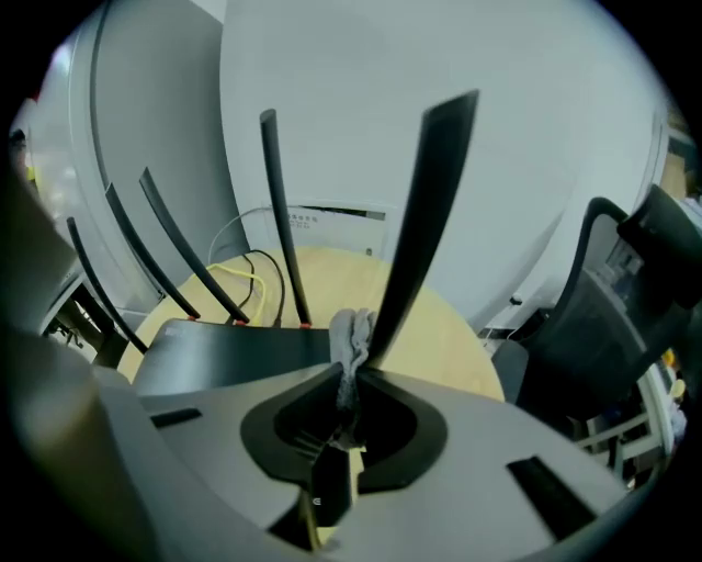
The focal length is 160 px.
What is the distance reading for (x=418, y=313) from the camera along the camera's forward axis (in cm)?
25.2

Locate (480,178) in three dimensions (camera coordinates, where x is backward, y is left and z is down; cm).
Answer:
(-27.2, -27.9, -22.0)

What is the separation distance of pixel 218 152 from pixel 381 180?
1.926 feet

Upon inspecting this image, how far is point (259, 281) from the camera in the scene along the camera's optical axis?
0.901ft

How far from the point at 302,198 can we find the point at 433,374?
0.425 meters

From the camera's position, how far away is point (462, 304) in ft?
1.660

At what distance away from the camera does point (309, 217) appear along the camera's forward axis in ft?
1.232

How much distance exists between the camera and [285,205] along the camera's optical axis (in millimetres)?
105

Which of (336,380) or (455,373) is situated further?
(455,373)

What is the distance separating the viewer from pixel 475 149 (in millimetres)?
239

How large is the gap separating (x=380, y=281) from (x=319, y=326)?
0.142 m

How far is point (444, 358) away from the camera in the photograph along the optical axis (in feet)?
0.638

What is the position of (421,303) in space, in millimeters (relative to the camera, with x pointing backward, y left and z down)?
(-269, -119, 40)

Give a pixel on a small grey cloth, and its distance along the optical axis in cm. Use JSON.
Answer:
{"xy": [354, 328], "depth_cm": 11.8}

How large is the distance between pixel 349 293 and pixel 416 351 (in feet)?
0.457

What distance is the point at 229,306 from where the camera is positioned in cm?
16.5

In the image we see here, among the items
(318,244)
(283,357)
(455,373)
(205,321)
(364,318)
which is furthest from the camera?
(318,244)

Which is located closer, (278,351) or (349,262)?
(278,351)
